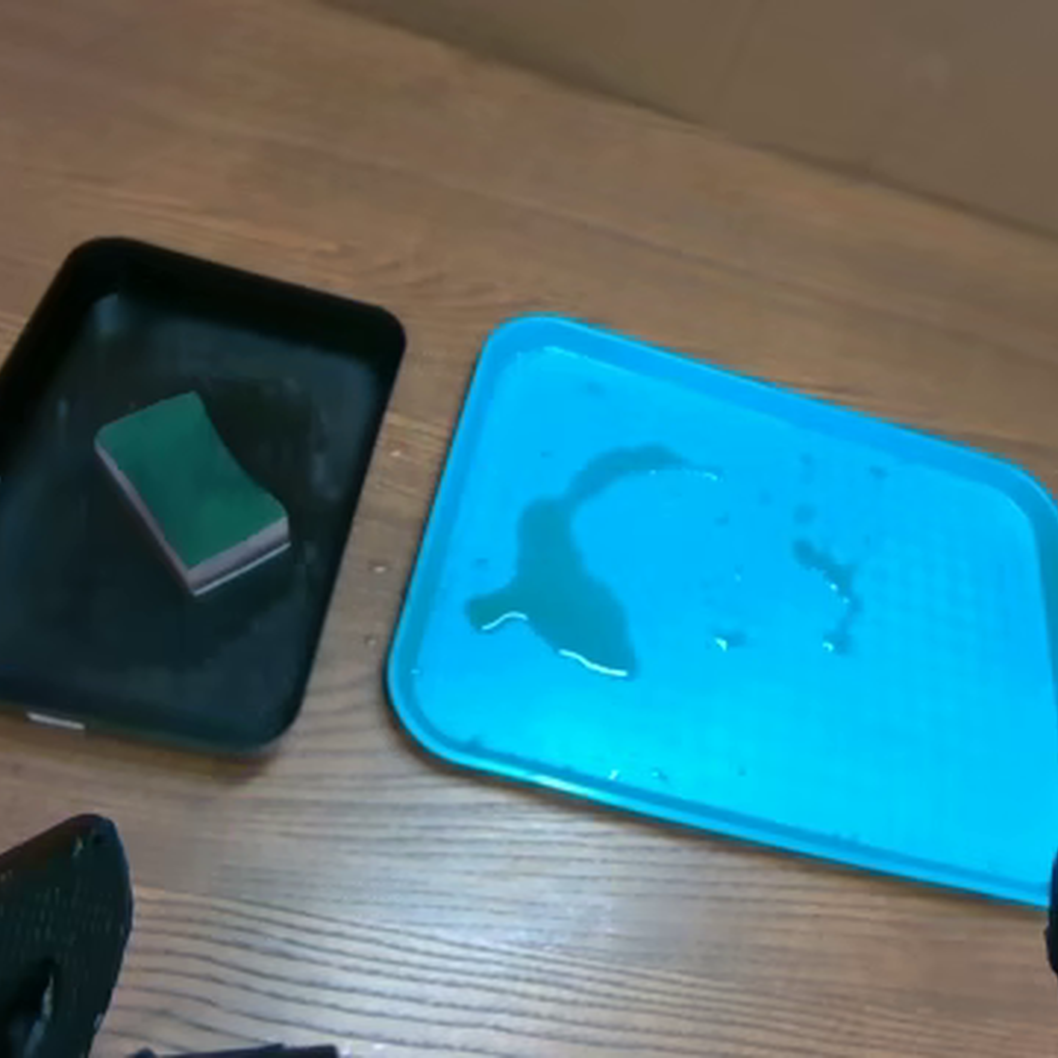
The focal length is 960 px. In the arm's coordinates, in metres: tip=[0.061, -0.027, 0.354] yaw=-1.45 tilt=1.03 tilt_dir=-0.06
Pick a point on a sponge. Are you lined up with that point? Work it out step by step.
Sponge: at (213, 515)
Spot straight below the gripper: (327, 1051)
Error right in the picture ≈ -0.090 m
Error up in the picture ≈ 0.231 m
Picture right, in the arm's axes = (cos(yaw), sin(yaw)) = (cos(-1.45), sin(-1.45)) = (0.121, -0.993)
Picture up, in the arm's axes = (-sin(yaw), cos(yaw)) = (0.993, 0.121)
Move = error right × picture right + error up × picture up = -0.090 × (0.121, -0.993) + 0.231 × (0.993, 0.121) = (0.218, 0.117) m
Goal = tip + move = (0.061, -0.027) + (0.218, 0.117) = (0.279, 0.090) m
Distance to move = √(0.218² + 0.117²) = 0.247 m
Lined up (within 0.02 m)? 0.247 ≥ 0.02, so no
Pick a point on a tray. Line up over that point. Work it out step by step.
Tray: at (30, 615)
Spot straight below the gripper: (327, 1051)
Error right in the picture ≈ -0.163 m
Error up in the picture ≈ 0.178 m
Picture right, in the arm's axes = (cos(yaw), sin(yaw)) = (cos(-1.45), sin(-1.45)) = (0.121, -0.993)
Picture up, in the arm's axes = (-sin(yaw), cos(yaw)) = (0.993, 0.121)
Move = error right × picture right + error up × picture up = -0.163 × (0.121, -0.993) + 0.178 × (0.993, 0.121) = (0.157, 0.183) m
Goal = tip + move = (0.061, -0.027) + (0.157, 0.183) = (0.218, 0.156) m
Distance to move = √(0.157² + 0.183²) = 0.241 m
Lined up to begin with (within 0.02 m)? 0.241 ≥ 0.02, so no
